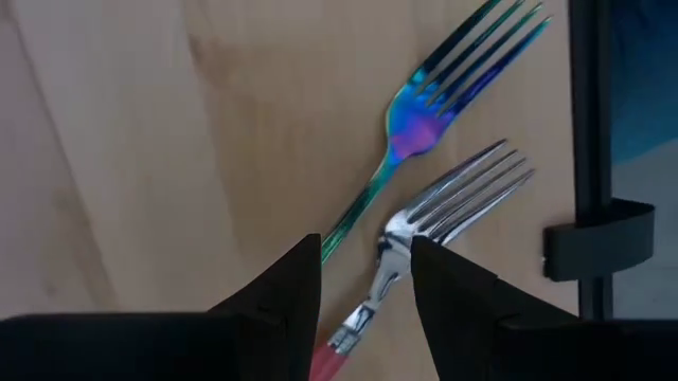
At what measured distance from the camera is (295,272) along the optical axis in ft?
0.248

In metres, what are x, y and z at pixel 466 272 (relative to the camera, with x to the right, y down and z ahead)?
(0.029, 0.018, 0.079)

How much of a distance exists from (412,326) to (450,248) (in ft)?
0.130

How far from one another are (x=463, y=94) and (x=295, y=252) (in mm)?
98

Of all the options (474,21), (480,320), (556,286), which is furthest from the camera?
(556,286)

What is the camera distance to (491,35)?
141mm

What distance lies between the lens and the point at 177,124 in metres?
0.119

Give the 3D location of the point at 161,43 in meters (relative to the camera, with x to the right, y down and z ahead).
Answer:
(-0.060, -0.050, 0.114)

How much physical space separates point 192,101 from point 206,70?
0.012m

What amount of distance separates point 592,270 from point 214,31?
19.8cm

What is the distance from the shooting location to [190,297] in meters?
0.129

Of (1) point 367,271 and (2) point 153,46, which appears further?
(1) point 367,271

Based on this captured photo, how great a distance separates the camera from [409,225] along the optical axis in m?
0.145

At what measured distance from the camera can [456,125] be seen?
0.474 ft

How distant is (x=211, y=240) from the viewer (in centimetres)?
12.8

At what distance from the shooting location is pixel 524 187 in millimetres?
158

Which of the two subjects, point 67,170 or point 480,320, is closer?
point 480,320

